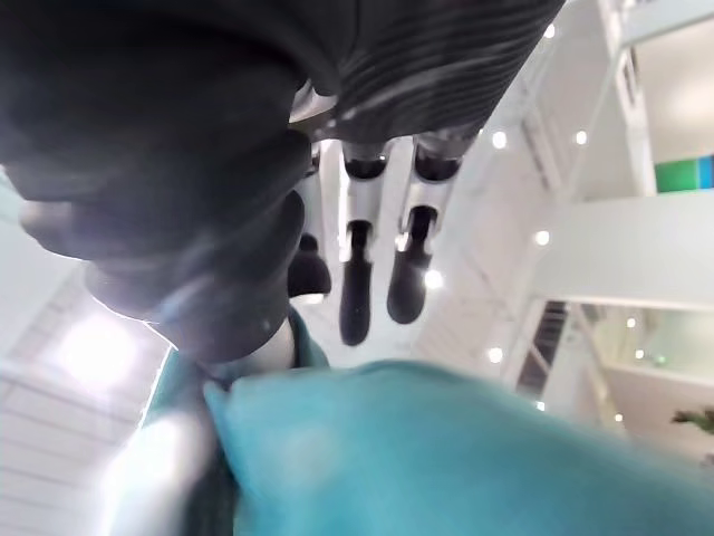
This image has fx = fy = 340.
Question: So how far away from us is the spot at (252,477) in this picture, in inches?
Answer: Somewhere near 2.8 in.

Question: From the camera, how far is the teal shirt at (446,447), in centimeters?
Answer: I'd say 5.5 cm.

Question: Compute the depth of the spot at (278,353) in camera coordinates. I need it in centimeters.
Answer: About 9.0 cm from the camera.

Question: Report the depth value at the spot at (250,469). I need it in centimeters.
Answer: I'd estimate 7.1 cm.

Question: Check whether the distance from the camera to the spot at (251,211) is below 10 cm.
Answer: Yes

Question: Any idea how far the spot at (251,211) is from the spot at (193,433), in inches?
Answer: I'd say 2.1 in.

